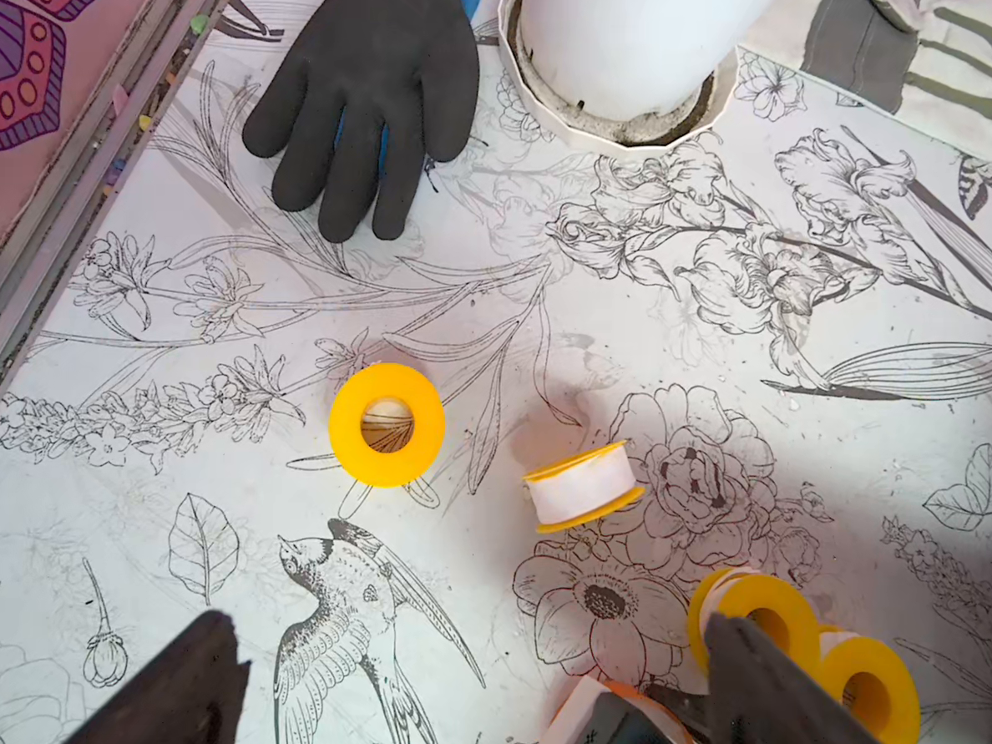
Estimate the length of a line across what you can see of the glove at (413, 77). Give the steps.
True span ≈ 11.2 cm
Opposite edges: (316, 10), (472, 118)
Span in the image = √((472 − 316)² + (118 − 10)²) = 190 px
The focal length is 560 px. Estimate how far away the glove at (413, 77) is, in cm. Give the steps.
Depth = focal length × true span ÷ span in the image = 560 × 11.2 ÷ 190 = 33.0 cm
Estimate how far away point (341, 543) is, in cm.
29.3
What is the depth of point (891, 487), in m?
0.34
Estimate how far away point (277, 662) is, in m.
0.28
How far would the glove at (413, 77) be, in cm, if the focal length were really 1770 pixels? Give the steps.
Depth = focal length × true span ÷ span in the image = 1770 × 11.2 ÷ 190 = 104.3 cm
